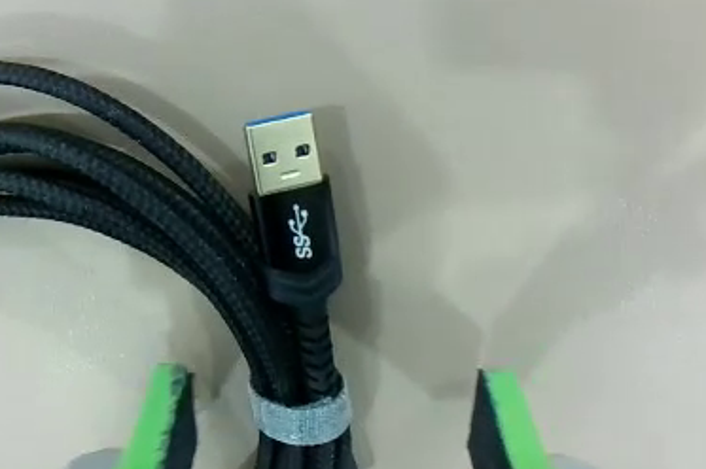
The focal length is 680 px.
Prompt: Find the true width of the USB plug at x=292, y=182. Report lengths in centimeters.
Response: 1.4

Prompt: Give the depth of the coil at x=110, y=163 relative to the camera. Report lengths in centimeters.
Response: 11.8

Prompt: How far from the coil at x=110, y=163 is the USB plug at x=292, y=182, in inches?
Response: 1.3

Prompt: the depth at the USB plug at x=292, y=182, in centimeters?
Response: 11.9

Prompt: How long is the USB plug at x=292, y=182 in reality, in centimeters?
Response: 3.5

